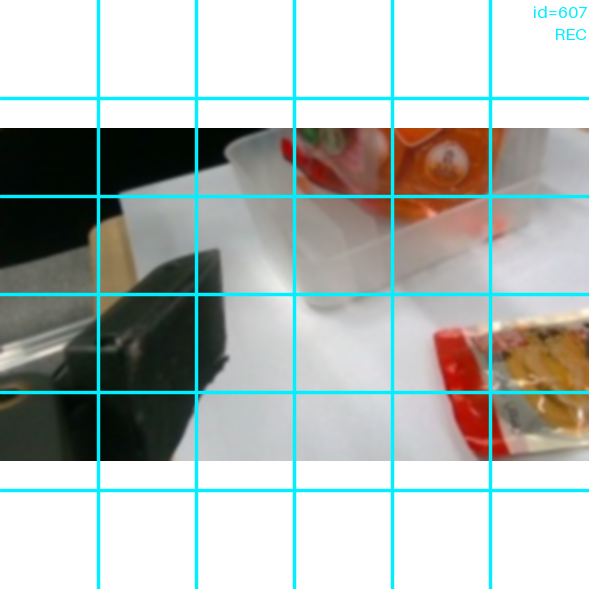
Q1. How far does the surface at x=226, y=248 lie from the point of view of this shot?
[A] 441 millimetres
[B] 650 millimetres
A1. [A]

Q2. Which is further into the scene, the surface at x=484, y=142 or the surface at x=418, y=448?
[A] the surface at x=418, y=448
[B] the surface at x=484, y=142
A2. [B]

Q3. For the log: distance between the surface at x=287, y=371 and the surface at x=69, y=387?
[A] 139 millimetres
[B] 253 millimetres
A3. [B]

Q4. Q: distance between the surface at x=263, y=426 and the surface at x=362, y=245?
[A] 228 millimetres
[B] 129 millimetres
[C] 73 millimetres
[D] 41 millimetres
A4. [B]

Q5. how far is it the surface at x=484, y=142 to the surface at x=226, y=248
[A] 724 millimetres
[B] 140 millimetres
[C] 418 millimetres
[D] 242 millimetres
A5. [D]

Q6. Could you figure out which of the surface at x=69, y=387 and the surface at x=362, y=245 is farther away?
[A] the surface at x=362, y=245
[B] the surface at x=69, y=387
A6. [A]

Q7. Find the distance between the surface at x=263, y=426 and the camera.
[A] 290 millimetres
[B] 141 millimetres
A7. [A]

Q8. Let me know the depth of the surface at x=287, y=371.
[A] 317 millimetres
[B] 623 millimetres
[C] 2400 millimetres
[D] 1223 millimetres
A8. [A]

